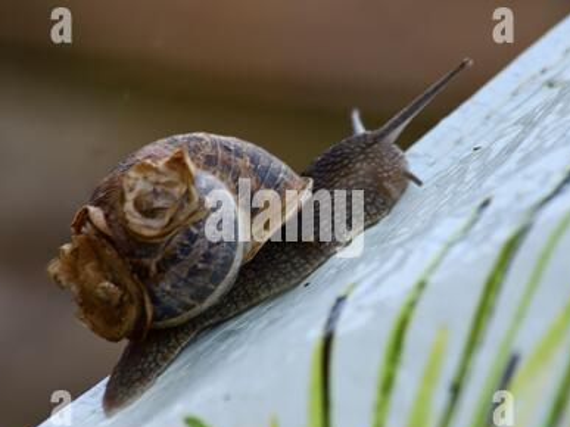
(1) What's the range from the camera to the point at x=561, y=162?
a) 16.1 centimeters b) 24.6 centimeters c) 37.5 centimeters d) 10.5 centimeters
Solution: a)
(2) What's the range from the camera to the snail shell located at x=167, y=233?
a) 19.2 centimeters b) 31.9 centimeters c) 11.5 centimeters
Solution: a)
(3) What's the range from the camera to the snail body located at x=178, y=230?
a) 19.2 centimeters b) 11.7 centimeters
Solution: a)
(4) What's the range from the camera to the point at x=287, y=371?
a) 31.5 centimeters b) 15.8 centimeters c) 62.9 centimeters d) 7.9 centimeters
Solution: b)
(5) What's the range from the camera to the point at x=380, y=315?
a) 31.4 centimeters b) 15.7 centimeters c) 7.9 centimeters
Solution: b)
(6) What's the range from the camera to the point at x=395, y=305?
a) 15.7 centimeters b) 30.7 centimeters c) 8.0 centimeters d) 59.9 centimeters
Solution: a)
